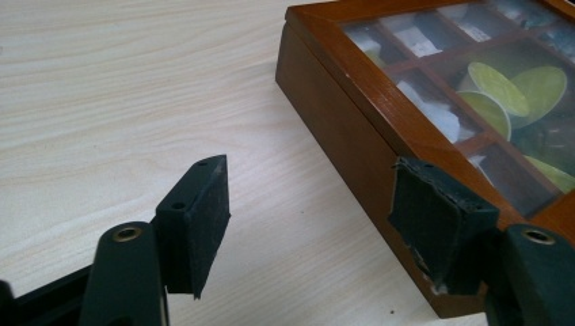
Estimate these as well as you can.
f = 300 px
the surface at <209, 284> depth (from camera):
145 millimeters
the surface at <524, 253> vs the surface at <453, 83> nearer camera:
the surface at <524, 253>
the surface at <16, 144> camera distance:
171 millimeters
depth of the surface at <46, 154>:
170 millimeters
